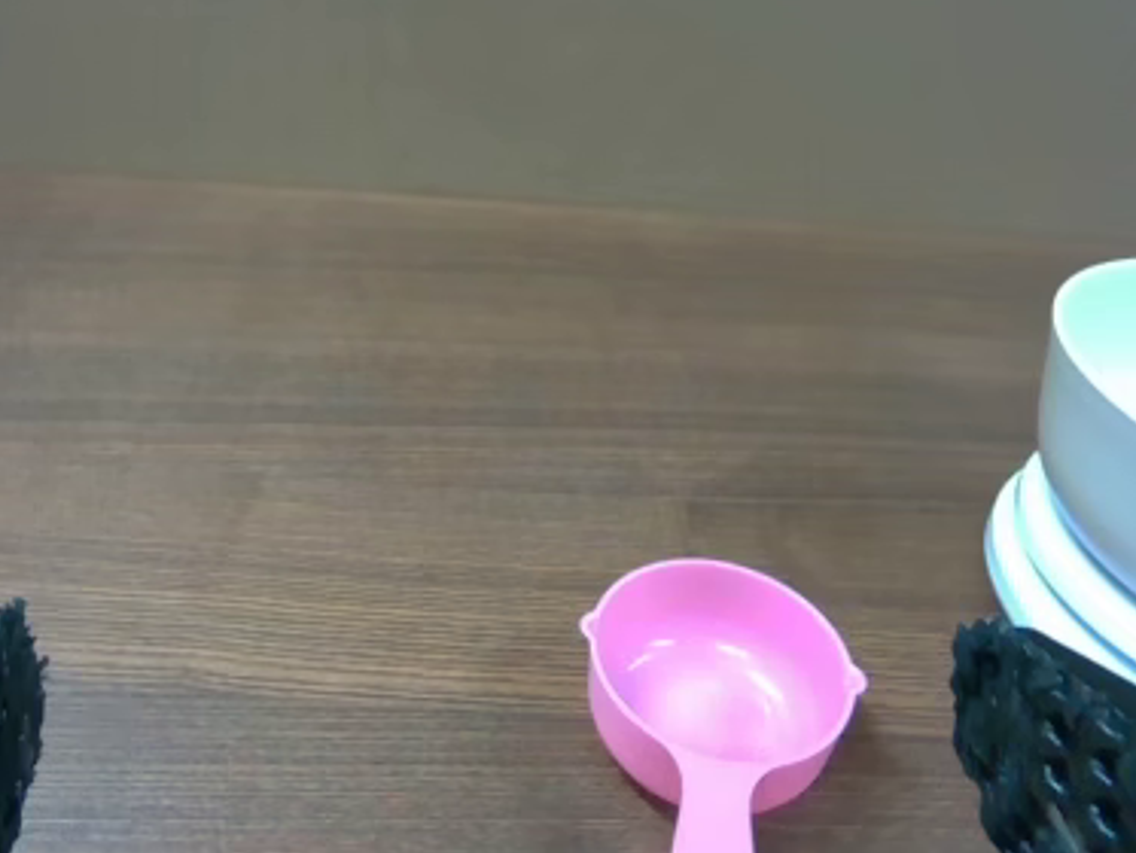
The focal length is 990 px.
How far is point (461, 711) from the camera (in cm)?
28.9
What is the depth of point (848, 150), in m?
0.608
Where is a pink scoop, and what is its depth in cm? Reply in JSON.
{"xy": [726, 683], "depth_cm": 30.0}
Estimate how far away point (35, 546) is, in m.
0.332
